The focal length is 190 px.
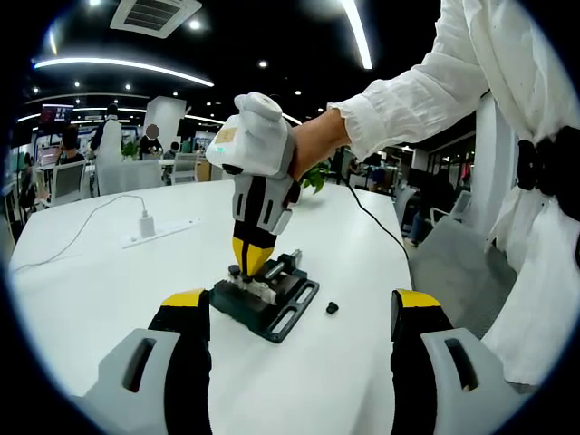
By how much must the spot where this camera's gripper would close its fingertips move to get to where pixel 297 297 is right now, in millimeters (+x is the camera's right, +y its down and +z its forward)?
(-1, 81, 177)

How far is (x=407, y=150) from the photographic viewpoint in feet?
17.488

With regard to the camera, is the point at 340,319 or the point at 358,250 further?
the point at 358,250

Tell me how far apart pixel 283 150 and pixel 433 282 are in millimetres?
384

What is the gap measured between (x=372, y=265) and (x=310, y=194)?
89.0cm

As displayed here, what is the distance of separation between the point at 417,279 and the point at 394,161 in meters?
5.791

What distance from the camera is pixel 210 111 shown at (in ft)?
17.554

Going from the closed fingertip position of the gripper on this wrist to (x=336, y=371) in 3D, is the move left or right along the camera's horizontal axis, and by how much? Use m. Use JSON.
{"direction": "right", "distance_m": 0.044}

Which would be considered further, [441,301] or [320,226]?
[320,226]

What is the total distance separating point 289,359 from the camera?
180mm

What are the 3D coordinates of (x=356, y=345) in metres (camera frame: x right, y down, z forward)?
(0.083, 0.183, 0.207)

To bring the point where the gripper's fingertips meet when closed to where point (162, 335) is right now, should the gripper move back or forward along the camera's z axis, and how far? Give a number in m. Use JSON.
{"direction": "back", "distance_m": 0.063}

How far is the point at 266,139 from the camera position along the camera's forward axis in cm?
15.9

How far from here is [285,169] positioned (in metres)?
0.191

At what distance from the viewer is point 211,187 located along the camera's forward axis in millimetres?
1085

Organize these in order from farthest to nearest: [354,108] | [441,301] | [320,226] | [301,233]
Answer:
[320,226]
[301,233]
[441,301]
[354,108]

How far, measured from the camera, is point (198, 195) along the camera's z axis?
33.73 inches

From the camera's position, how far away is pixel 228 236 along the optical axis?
1.588 feet

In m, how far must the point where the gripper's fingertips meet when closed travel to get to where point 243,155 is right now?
0.123

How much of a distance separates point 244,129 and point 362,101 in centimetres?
15.1

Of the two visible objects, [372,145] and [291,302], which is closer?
[372,145]

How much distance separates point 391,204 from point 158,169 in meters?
1.722

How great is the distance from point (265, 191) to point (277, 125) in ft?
0.253

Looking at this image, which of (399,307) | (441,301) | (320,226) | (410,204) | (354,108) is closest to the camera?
(399,307)

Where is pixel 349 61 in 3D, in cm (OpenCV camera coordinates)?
(100.0, -285.7, 267.9)

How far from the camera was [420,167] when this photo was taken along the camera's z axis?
5.166 metres

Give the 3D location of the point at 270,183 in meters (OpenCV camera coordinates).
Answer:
(-0.028, -0.032, 0.206)
